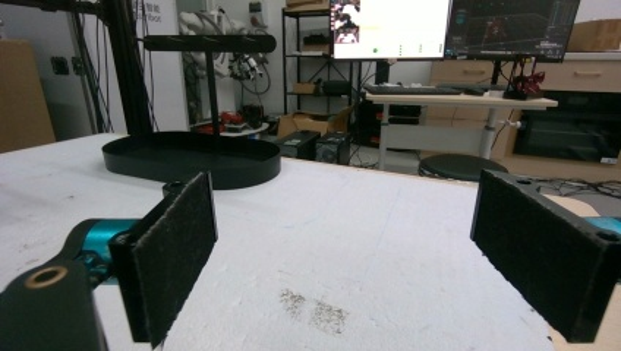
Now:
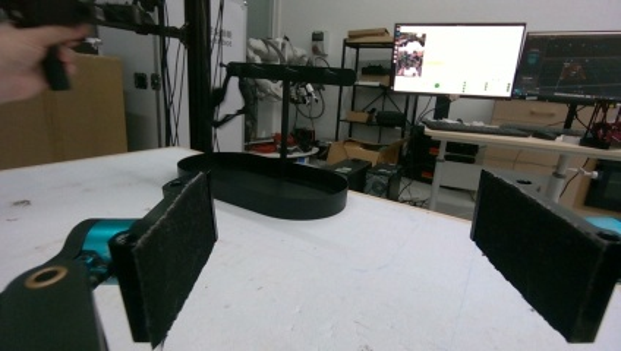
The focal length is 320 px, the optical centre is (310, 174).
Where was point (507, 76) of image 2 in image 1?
[439, 37]
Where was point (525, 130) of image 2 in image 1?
[457, 88]
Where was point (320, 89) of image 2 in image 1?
[263, 63]
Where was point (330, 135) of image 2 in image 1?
[279, 109]
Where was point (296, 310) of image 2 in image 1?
[223, 269]
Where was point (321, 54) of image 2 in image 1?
[261, 26]
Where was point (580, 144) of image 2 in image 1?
[504, 97]
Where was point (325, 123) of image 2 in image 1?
[273, 98]
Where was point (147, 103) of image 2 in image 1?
[71, 90]
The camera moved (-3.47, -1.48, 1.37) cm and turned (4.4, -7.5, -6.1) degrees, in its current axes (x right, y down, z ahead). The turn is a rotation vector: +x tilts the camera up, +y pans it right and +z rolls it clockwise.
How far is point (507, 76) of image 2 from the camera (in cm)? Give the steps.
Same point in image 1: (439, 37)
Lens distortion: small
Corrected for the turn = (439, 37) rotated by (-4.4, 7.5, 6.1) degrees = (500, 74)
Disparity in x = 500 - 507 = -7 px, too small to triangulate
Estimated depth ~ 155.4 cm
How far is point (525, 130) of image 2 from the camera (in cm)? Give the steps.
Same point in image 1: (457, 88)
Lens distortion: small
Corrected for the turn = (457, 88) rotated by (-4.4, 7.5, 6.1) degrees = (516, 128)
Disparity in x = 516 - 525 = -9 px, too small to triangulate
Estimated depth ~ 146.8 cm
